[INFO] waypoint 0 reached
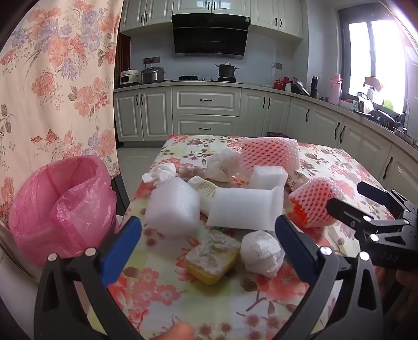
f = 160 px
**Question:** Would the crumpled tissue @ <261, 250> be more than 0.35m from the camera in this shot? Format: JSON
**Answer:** {"value": false}

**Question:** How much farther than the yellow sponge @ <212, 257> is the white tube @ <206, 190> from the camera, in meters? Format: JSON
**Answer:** {"value_m": 0.09}

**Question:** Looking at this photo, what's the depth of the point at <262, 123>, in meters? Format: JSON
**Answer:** {"value_m": 1.72}

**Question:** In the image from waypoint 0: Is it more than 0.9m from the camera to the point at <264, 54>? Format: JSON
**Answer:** {"value": true}

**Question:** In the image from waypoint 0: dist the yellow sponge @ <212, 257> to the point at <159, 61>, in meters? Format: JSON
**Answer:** {"value_m": 2.42}

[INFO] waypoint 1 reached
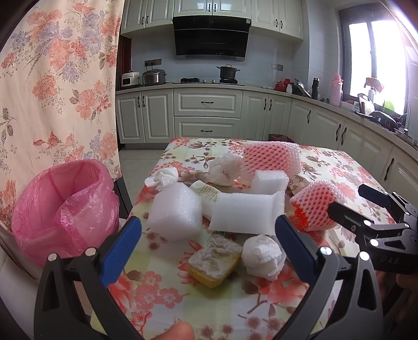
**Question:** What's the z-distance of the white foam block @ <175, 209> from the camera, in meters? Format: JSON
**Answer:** {"value_m": 0.19}

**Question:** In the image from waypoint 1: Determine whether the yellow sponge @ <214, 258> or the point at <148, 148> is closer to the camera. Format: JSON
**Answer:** {"value": "yellow sponge @ <214, 258>"}

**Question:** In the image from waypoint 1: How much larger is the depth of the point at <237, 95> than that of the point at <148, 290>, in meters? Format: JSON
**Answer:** {"value_m": 1.41}

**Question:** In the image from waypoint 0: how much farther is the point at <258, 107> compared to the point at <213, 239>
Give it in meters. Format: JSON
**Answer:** {"value_m": 1.43}

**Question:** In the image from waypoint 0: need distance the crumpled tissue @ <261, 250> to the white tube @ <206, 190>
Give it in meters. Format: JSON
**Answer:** {"value_m": 0.14}

